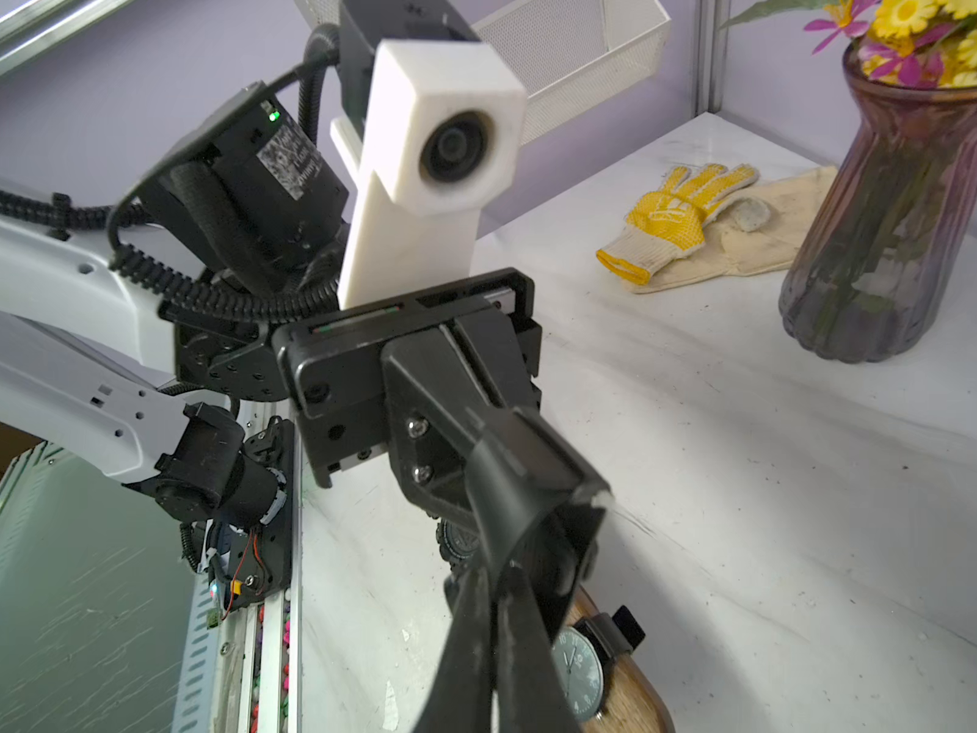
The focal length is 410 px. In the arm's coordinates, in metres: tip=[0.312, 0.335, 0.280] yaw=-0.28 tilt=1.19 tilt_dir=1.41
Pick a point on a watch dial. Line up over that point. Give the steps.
Watch dial: pixel (577, 663)
Spot straight below the gripper: (582, 673)
Error right in the image: about -0.002 m
Error up in the image: about 0.005 m
Image right, in the arm's axes = (cos(yaw), sin(yaw)) = (cos(-0.28), sin(-0.28)) = (0.961, -0.276)
Image up, in the arm's axes = (-sin(yaw), cos(yaw)) = (0.276, 0.961)
Move = error right * image right + error up * image up = -0.002 * (0.961, -0.276) + 0.005 * (0.276, 0.961) = (-0.001, 0.005) m
New position = tip + move = (0.312, 0.335) + (-0.001, 0.005) = (0.311, 0.340) m
Distance to move = sqrt((-0.001)^2 + 0.005^2) = 0.005 m
Lined up before moving (within 0.02 m)? 0.005 < 0.02, so yes
